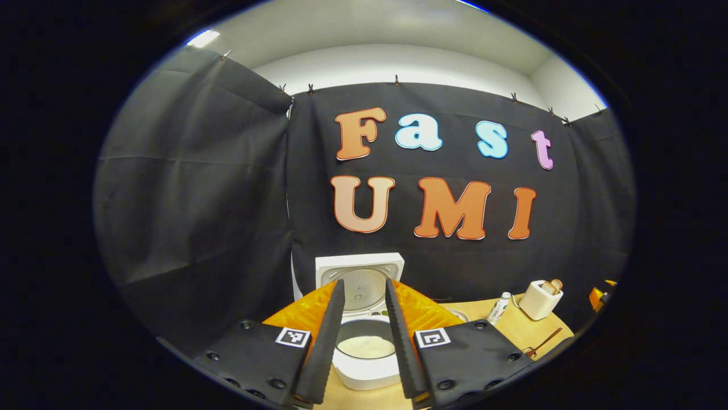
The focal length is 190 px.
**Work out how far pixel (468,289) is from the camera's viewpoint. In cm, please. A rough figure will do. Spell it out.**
seventy-five centimetres

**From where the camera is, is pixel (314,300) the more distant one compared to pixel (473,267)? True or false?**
false

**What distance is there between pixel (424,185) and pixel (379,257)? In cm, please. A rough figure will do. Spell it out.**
fifty-two centimetres

